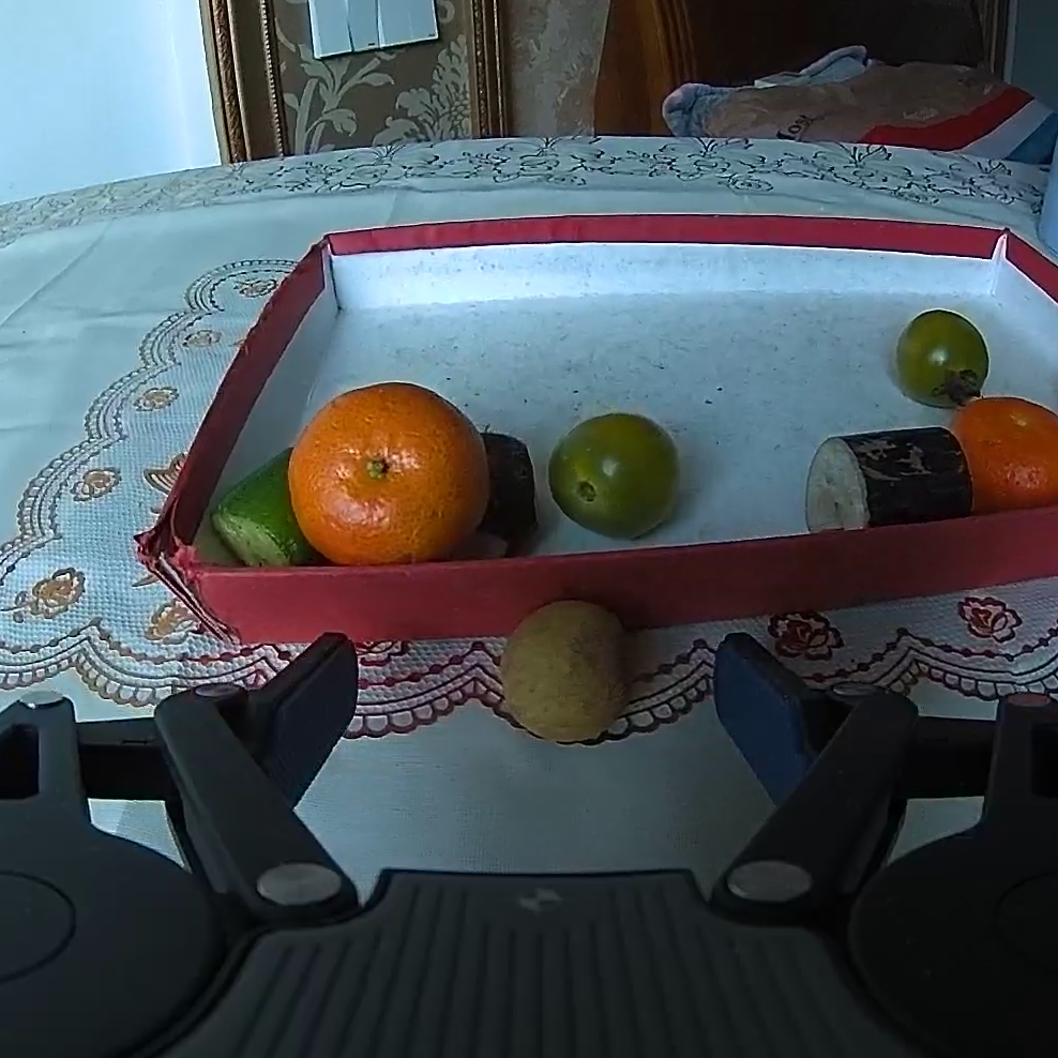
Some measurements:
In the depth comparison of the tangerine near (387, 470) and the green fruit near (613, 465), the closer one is the tangerine.
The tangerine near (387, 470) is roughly 1.7 in across.
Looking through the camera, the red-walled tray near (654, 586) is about 6.8 in away.
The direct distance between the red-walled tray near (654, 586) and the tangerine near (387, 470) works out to 2.5 in.
